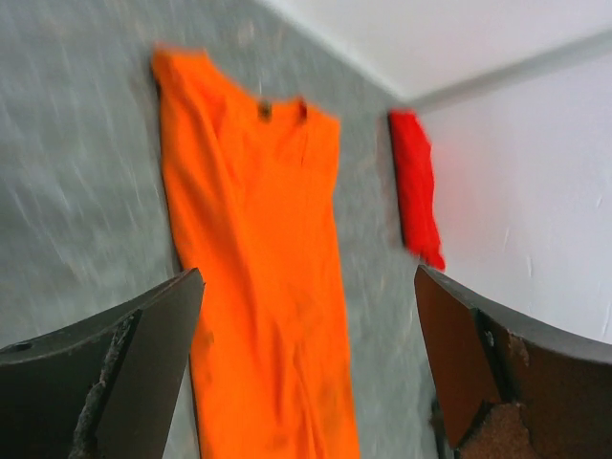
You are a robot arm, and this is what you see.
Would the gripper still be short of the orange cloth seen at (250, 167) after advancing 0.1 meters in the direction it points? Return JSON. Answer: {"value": true}
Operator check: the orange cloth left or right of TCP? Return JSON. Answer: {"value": "left"}
